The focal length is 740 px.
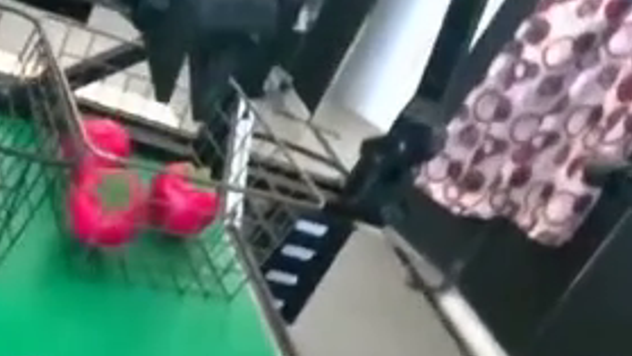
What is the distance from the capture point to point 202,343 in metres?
0.591

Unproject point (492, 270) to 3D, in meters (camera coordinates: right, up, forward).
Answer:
(0.821, -0.444, 3.509)

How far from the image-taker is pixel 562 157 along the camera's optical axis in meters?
3.296

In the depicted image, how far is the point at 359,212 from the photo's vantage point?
1044 millimetres

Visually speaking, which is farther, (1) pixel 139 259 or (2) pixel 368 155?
(2) pixel 368 155

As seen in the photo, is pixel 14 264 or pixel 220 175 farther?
pixel 220 175

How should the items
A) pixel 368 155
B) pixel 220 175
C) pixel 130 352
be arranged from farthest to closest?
1. pixel 368 155
2. pixel 220 175
3. pixel 130 352

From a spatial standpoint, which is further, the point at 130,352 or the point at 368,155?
the point at 368,155

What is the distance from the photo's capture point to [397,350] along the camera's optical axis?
9.746ft

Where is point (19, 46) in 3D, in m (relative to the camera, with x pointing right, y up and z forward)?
(-0.367, 0.162, 0.898)

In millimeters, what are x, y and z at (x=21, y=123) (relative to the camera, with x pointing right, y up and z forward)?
(-316, 58, 771)

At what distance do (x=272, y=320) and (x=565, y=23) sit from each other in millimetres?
2962

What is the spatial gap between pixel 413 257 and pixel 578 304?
1021mm

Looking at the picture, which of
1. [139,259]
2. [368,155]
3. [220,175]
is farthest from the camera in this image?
[368,155]

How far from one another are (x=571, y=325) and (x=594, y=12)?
129.6 cm

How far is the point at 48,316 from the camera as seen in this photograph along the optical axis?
0.523 meters

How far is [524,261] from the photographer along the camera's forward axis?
3.366 metres

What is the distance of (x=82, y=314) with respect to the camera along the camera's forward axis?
1.791 ft

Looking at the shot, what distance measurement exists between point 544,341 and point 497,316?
0.305m

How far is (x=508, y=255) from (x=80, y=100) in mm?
2887

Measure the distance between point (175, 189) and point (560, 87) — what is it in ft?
9.542

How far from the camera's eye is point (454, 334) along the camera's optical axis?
3411 mm

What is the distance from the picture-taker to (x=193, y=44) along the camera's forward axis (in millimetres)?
533
